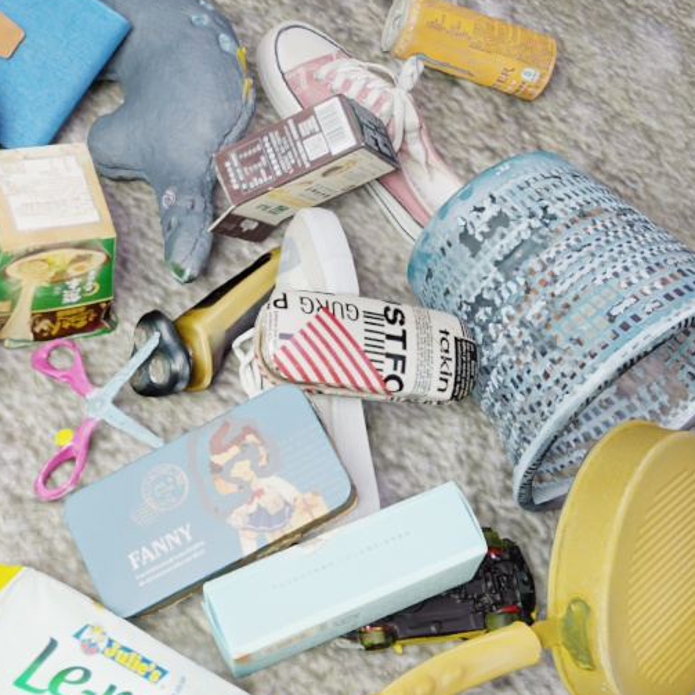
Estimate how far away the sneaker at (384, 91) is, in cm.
102.3
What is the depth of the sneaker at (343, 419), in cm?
88.1
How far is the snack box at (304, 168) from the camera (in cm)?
91.5
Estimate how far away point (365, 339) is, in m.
0.79
